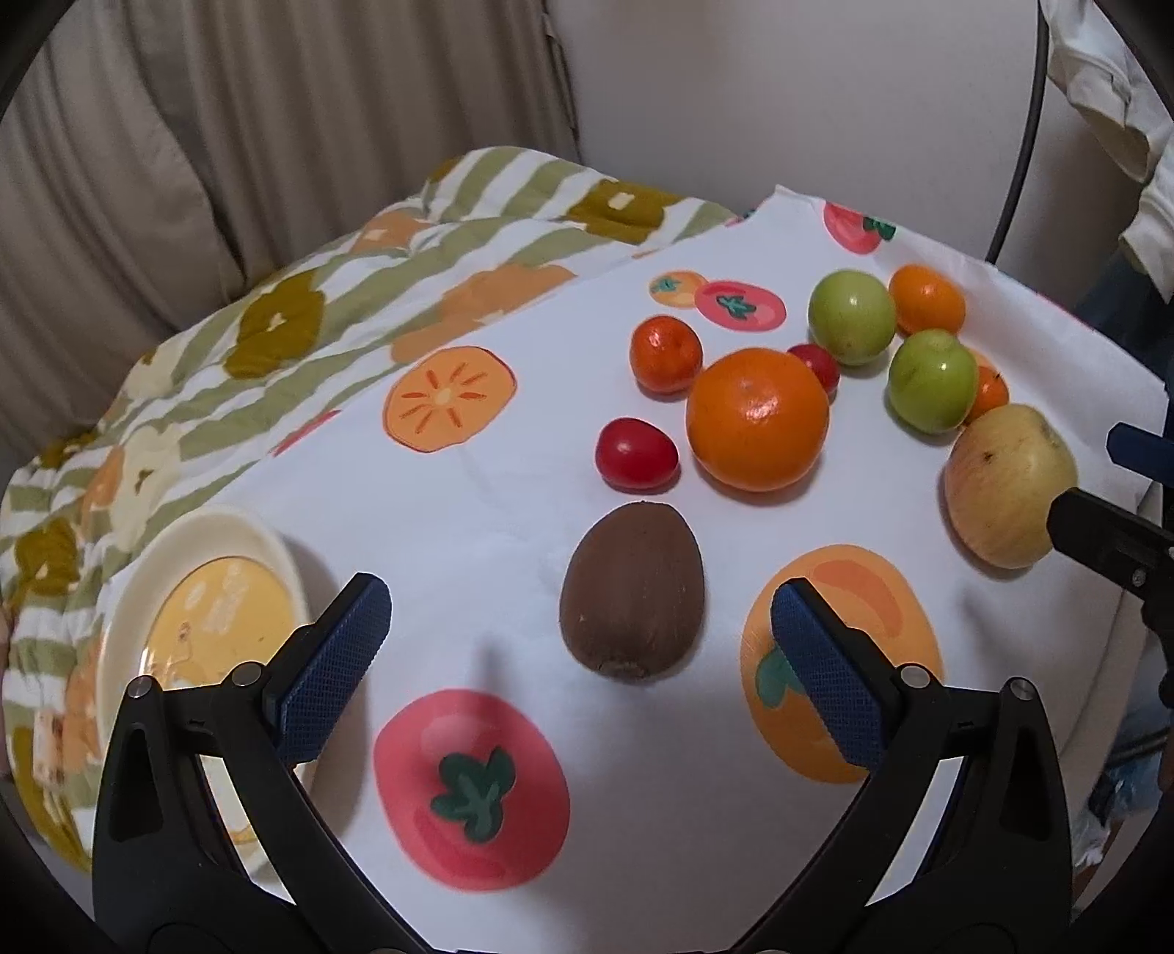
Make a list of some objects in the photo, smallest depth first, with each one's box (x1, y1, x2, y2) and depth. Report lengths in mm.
- red cherry tomato: [373, 689, 570, 892], 126 mm
- large orange fruit: [740, 545, 944, 784], 151 mm
- large orange fruit: [686, 348, 829, 492], 159 mm
- green round fruit: [888, 329, 979, 434], 166 mm
- red cherry tomato: [595, 418, 679, 492], 185 mm
- green round fruit: [809, 269, 897, 366], 198 mm
- red cherry tomato: [788, 343, 840, 395], 202 mm
- small orange fruit: [889, 264, 966, 335], 208 mm
- small orange fruit: [630, 316, 703, 395], 212 mm
- large orange fruit: [384, 346, 516, 453], 252 mm
- red cherry tomato: [823, 203, 882, 255], 301 mm

